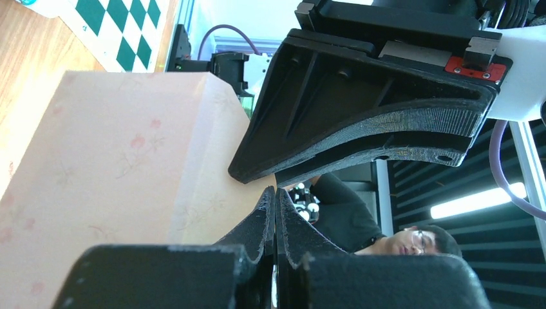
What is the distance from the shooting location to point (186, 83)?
155 millimetres

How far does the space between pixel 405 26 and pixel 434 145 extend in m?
0.057

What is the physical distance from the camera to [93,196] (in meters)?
0.150

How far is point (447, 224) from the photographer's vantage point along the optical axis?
9.405ft

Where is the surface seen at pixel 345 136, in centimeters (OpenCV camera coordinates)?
(3.1, -1.0, 12.9)

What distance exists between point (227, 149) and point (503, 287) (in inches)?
117.58

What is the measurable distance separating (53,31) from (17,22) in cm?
3.3

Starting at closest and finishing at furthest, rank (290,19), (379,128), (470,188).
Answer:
(379,128) < (290,19) < (470,188)

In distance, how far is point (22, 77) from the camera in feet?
0.688

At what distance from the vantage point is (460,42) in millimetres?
105

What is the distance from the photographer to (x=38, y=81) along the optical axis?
0.224 metres

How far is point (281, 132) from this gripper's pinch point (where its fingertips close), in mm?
31

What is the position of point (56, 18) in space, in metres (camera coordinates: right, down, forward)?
(-0.193, -0.121, 0.240)

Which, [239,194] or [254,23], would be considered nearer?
[239,194]

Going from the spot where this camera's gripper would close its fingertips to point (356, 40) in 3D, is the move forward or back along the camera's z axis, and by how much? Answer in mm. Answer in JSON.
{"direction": "back", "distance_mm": 23}

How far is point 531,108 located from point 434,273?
0.428 feet

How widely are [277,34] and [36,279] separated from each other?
84.1 cm

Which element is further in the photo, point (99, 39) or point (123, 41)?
point (123, 41)

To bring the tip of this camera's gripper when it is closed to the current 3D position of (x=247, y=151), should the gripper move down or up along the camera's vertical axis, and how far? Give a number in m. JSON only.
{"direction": "up", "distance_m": 0.021}

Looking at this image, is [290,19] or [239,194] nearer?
[239,194]

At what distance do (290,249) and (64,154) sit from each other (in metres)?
0.154

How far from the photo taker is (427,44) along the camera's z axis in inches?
4.48

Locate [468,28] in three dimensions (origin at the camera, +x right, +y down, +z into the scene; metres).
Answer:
(0.072, -0.049, 0.104)

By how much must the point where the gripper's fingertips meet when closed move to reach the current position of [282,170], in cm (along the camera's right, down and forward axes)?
(0.4, -0.9, 1.5)

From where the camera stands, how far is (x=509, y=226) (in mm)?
2211

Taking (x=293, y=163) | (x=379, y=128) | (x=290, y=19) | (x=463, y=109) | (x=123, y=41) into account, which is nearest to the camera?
(x=463, y=109)

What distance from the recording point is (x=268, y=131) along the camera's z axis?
0.500 ft
